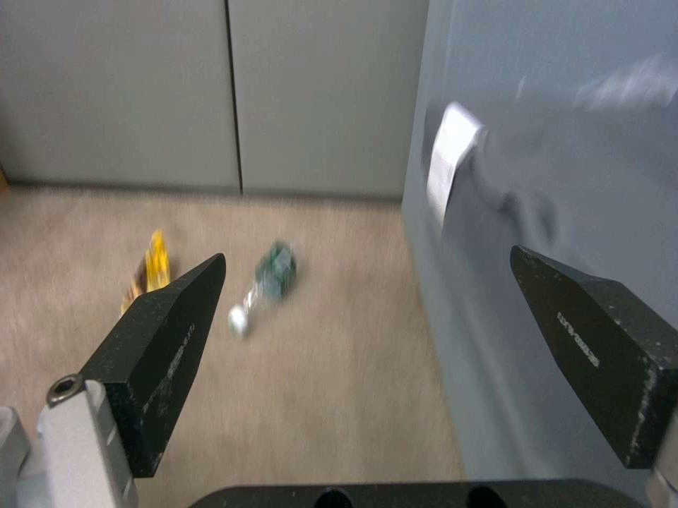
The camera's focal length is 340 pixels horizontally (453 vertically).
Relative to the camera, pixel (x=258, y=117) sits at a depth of 77.9 centimeters.
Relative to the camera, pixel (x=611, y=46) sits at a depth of 51.2 centimeters.
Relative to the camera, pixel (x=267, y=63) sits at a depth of 71.0 centimeters.
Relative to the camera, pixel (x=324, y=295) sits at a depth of 66.9 centimeters.
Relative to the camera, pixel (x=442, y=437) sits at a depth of 50.5 centimeters.
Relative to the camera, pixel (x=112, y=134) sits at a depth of 79.9 centimeters.
